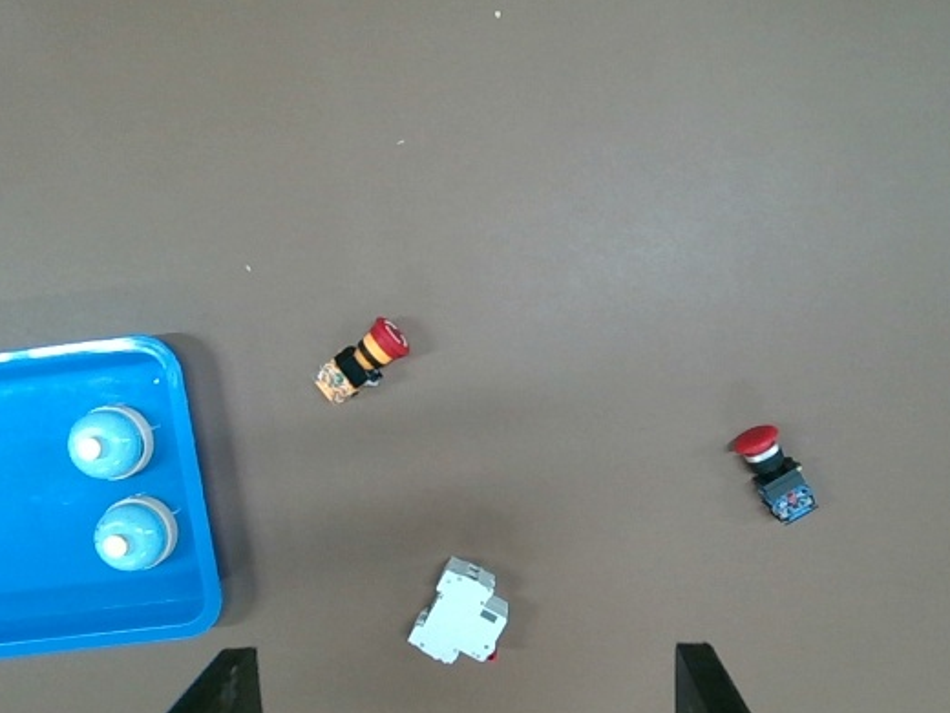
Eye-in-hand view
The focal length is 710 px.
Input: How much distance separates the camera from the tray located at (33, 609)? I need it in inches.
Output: ~25.3 in
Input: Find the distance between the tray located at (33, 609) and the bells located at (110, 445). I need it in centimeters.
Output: ~19.9 cm
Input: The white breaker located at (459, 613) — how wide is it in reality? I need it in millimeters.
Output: ~65 mm
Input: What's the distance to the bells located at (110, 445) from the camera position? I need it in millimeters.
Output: ~582 mm
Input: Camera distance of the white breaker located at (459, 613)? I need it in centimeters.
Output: ~59.3 cm
